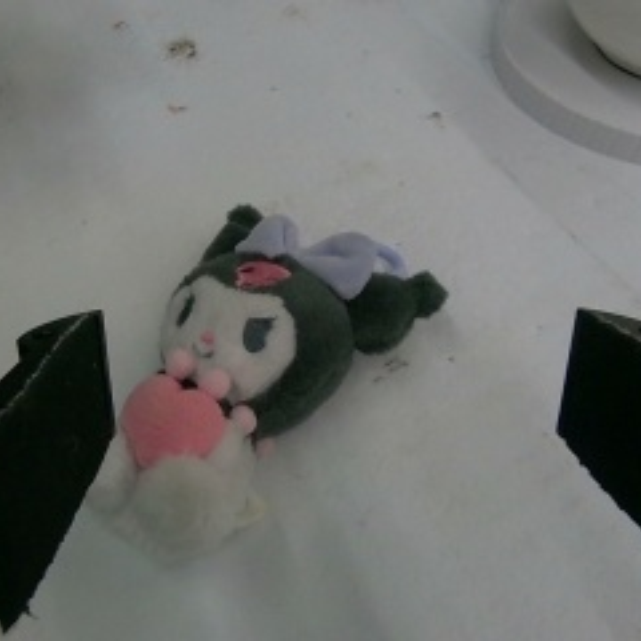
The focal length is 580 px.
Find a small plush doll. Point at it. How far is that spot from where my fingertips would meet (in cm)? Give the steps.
Where the fingertips would meet: pixel (320, 353), depth: about 11.2 cm
Small plush doll: pixel (281, 305), depth: about 17.5 cm
Forward = object depth - fingertip depth = 17.5 - 11.2 = 6.3 cm
Right of the fingertips: about -0.7 cm
Down from the fingertips: about -1.1 cm
Straight-line distance = sqrt(forward^2 + right^2 + down^2) = sqrt(6.3^2 + (-0.7)^2 + (-1.1)^2) = 6.4 cm
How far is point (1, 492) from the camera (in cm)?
6.7
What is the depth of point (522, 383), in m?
0.21
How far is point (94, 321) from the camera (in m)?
0.10
